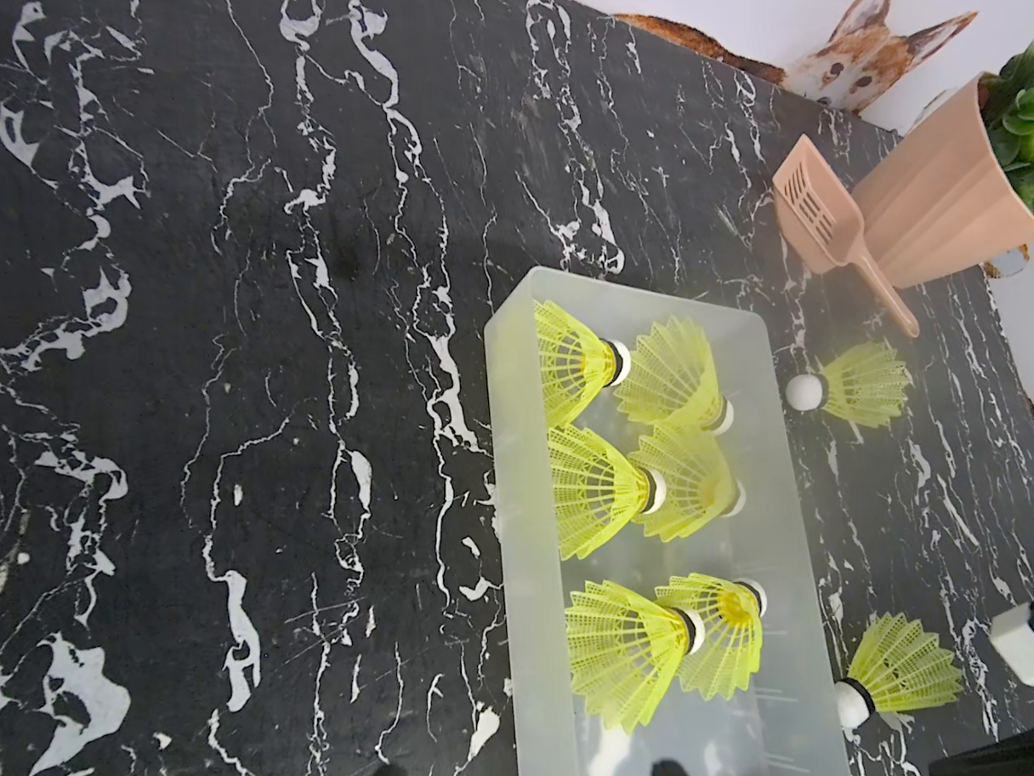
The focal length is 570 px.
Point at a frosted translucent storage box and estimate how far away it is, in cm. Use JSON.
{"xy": [758, 745], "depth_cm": 34.8}
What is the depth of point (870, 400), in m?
0.424
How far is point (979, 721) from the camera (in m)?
0.466
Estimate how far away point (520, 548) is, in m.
0.281
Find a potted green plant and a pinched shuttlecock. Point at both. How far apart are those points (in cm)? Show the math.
Potted green plant: at (962, 196), depth: about 45.3 cm
Pinched shuttlecock: at (633, 639), depth: about 27.5 cm
Gap in the image plane: about 40.6 cm
Depth gap = 45.3 - 27.5 = 17.8 cm
Distance = sqrt(gap in the image plane^2 + depth gap^2) = sqrt(40.6^2 + 17.8^2) = 44.3 cm
